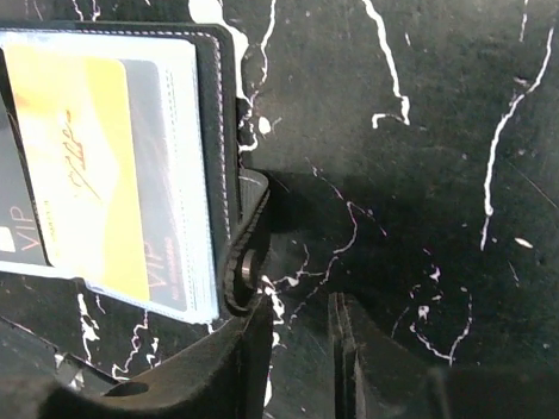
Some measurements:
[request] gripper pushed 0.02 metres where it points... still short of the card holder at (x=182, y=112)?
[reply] yep
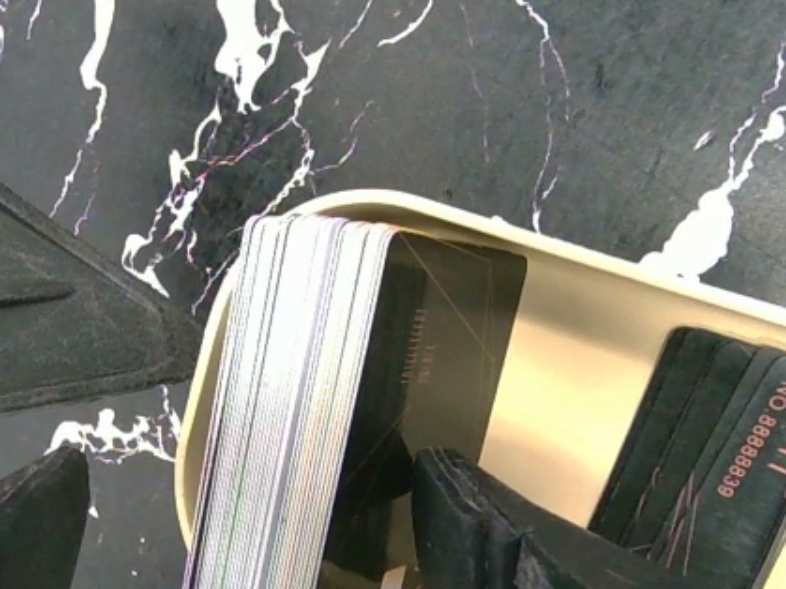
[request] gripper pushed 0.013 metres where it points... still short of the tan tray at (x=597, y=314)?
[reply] yep
